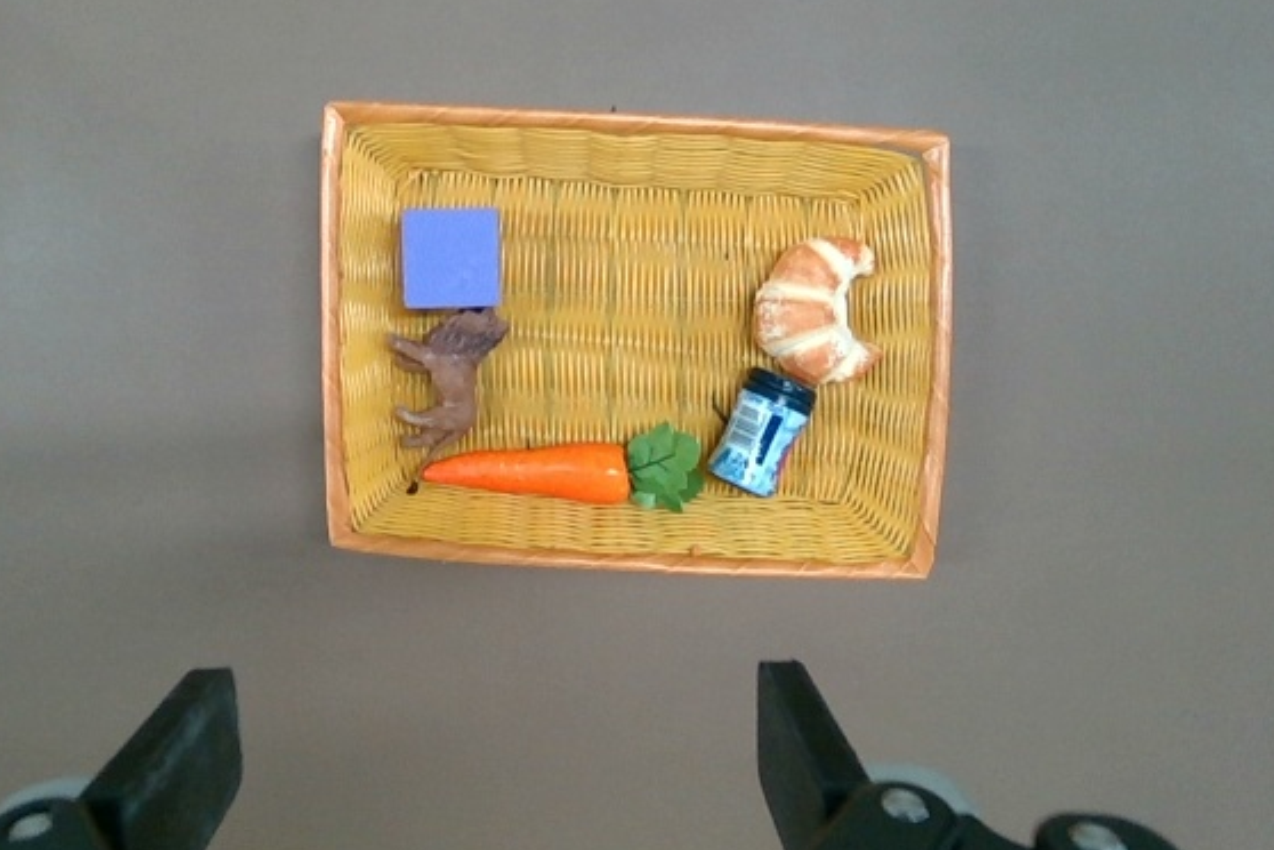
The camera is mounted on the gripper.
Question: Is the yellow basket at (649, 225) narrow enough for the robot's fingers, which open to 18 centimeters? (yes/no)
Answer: No

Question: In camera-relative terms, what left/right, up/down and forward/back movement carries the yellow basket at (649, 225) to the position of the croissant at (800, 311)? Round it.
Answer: Right: 9 centimeters, down: 6 centimeters, back: 4 centimeters

